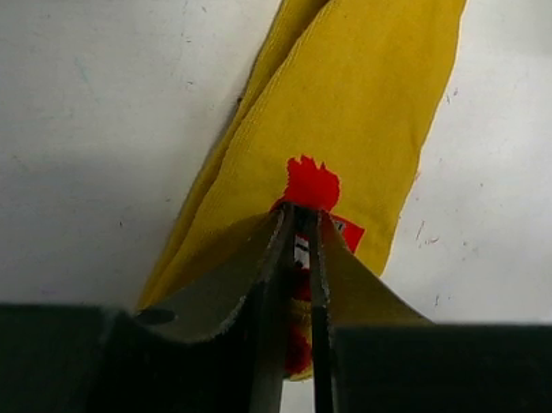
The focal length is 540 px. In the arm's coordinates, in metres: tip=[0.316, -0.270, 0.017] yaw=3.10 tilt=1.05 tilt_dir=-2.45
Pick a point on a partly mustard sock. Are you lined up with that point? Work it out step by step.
Partly mustard sock: at (327, 131)
Where the gripper would land if lowered vertically: (299, 219)
Gap right in the image ≈ 0.013 m
Gap up in the image ≈ 0.023 m
Image right, in the arm's axes = (cos(yaw), sin(yaw)) = (cos(3.10), sin(3.10)) = (-0.999, 0.042)
Image up, in the arm's axes = (-sin(yaw), cos(yaw)) = (-0.042, -0.999)
Move = gap right * image right + gap up * image up = 0.013 * (-0.999, 0.042) + 0.023 * (-0.042, -0.999) = (-0.014, -0.022) m
New position = tip + move = (0.316, -0.270) + (-0.014, -0.022) = (0.302, -0.292) m
Length of the move = sqrt((-0.014)^2 + (-0.022)^2) = 0.026 m
Lined up (within 0.02 m)? 0.026 >= 0.02, so no
